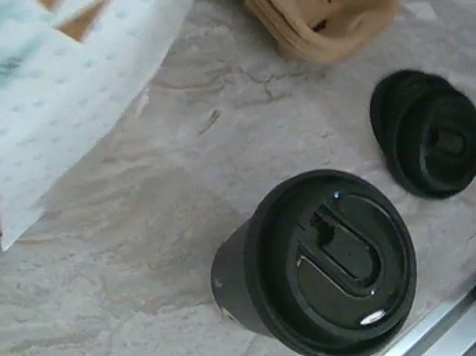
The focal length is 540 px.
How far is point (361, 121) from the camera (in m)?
0.423
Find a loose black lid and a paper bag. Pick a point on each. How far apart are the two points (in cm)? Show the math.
Loose black lid: pixel (434, 136), depth ≈ 40.0 cm
Paper bag: pixel (15, 17), depth ≈ 10.1 cm
Difference across the image ≈ 17.9 cm
Depth difference = 40.0 − 10.1 = 29.9 cm
Straight-line distance = √(difference across the image² + depth difference²) = √(17.9² + 29.9²) = 34.8 cm
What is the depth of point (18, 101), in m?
0.138
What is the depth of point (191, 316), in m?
0.330
